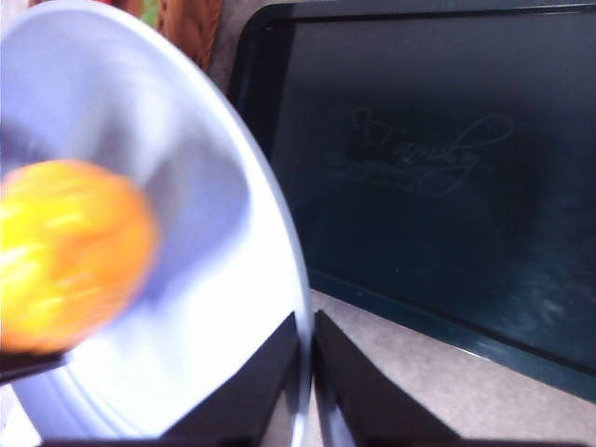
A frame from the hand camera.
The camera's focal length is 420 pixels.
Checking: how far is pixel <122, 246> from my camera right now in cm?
12.8
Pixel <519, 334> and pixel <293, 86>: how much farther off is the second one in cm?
8.3
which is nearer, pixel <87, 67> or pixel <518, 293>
pixel <87, 67>
